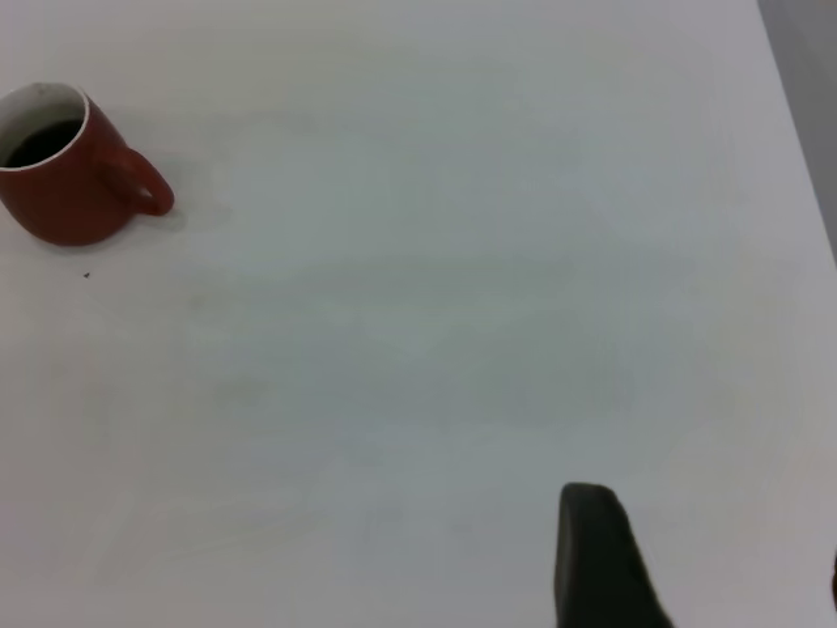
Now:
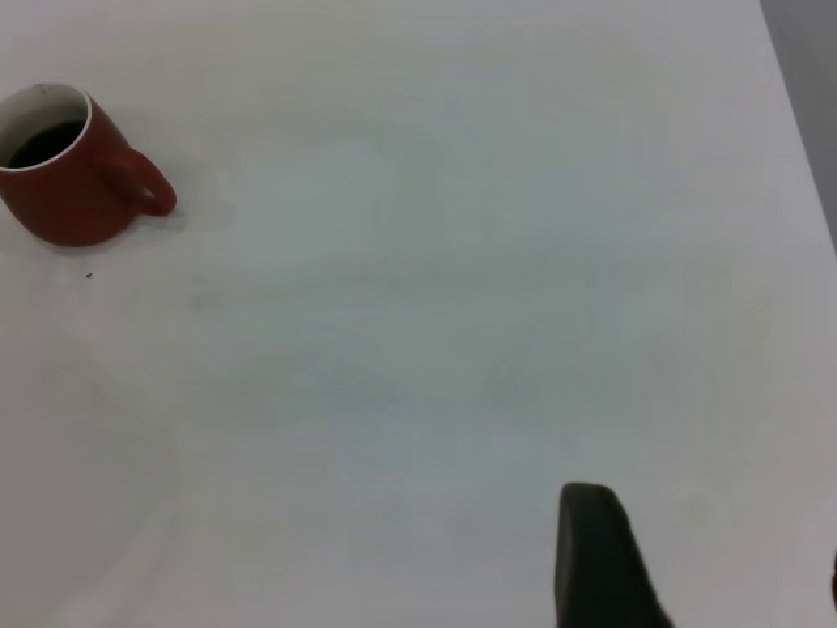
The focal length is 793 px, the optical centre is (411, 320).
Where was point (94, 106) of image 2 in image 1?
[92, 106]
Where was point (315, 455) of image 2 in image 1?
[313, 455]
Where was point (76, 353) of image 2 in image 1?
[73, 353]
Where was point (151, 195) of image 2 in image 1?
[149, 195]
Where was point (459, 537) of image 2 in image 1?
[457, 536]
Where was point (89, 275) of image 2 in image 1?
[86, 275]
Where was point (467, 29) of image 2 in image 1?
[465, 30]
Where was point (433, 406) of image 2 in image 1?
[431, 406]
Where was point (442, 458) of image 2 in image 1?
[440, 458]
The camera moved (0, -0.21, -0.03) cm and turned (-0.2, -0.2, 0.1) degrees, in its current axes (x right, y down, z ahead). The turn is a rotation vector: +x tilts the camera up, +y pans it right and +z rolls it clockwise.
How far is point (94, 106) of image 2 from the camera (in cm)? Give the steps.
Match in image 1: (92, 106)
Lens distortion: small
Corrected for the turn = (92, 106) rotated by (0.2, 0.2, -0.1) degrees = (95, 104)
Parallax in y = 104 - 106 = -2 px, too small to triangulate
Depth: about 53.3 cm
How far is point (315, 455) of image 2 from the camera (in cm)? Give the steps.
Match in image 1: (313, 455)
Lens distortion: small
Corrected for the turn = (313, 455) rotated by (0.2, 0.2, -0.1) degrees = (316, 452)
Parallax in y = 452 - 455 = -3 px, too small to triangulate
Depth: about 49.7 cm
